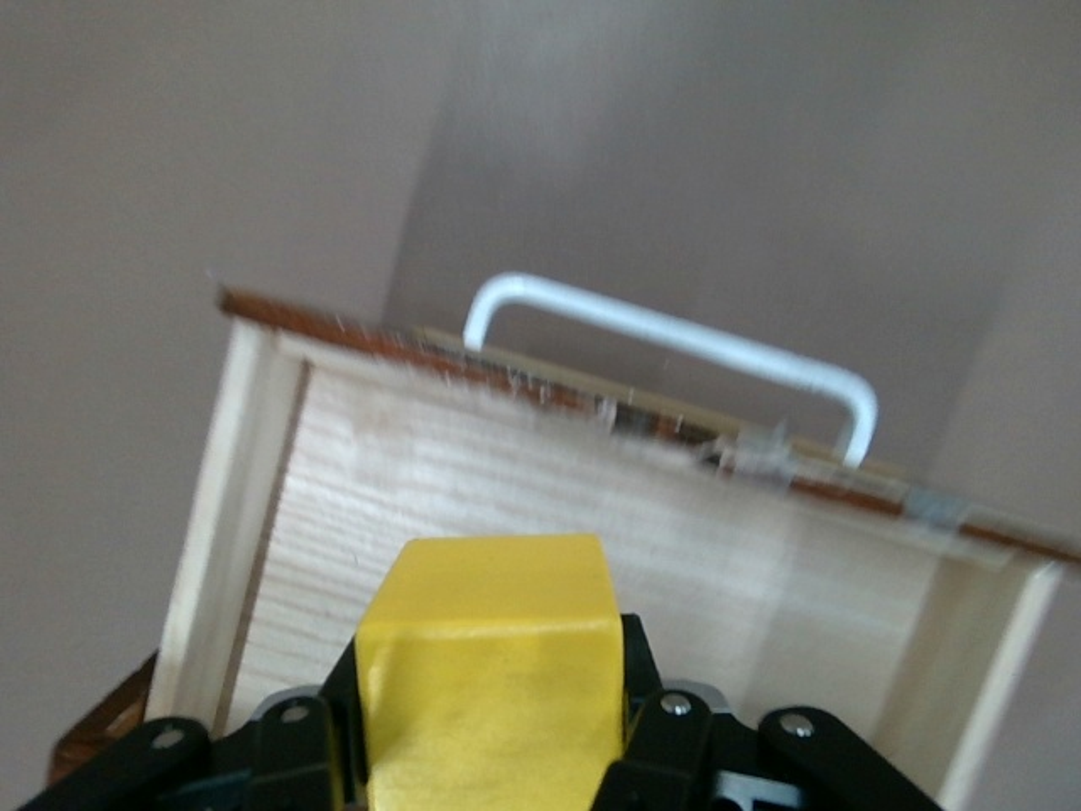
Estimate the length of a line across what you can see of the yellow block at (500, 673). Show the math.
Real size ≈ 4.9 cm
Opposite edges: (358, 673), (622, 673)
Size in pixels = 622 - 358 = 264 px
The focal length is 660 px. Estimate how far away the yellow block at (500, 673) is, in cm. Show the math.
Distance = focal length × real size / size in pixels = 660 × 4.9 / 264 = 12.3 cm
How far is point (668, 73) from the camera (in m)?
0.367
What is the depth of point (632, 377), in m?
0.399
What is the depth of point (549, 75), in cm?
36.9
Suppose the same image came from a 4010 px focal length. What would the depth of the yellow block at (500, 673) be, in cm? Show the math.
Distance = focal length × real size / size in pixels = 4010 × 4.9 / 264 = 74.4 cm
